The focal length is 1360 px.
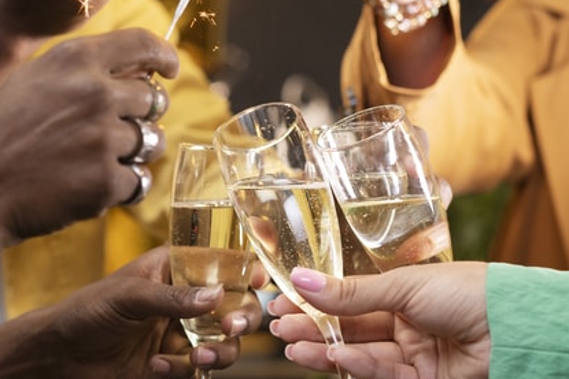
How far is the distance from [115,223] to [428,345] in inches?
27.7

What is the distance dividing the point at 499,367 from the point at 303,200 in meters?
0.22

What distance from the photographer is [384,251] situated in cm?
119

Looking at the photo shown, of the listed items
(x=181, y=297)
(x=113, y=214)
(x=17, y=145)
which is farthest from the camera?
(x=113, y=214)

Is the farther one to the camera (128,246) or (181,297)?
(128,246)

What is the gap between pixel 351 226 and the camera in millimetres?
1204

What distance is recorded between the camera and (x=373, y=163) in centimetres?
117

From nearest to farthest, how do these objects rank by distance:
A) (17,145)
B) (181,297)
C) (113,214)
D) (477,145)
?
(17,145) < (181,297) < (477,145) < (113,214)

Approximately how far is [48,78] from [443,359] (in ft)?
1.38

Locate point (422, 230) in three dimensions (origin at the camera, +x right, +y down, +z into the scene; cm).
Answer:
(12, 4, 118)

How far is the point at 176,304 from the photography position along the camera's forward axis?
3.80 feet

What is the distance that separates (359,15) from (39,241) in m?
0.52

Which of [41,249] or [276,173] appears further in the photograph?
[41,249]

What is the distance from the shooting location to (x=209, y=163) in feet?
4.01

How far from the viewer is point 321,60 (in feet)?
4.34

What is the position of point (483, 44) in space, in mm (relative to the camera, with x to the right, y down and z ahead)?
(226, -166, 1584)

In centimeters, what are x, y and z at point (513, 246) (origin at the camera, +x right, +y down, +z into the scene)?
(26, 7, 159)

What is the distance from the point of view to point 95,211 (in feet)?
3.30

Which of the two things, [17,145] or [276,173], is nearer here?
[17,145]

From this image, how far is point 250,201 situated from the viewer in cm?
116

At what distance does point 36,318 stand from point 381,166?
14.2 inches

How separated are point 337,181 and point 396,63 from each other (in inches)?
7.2

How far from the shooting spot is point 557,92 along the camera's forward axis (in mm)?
1540
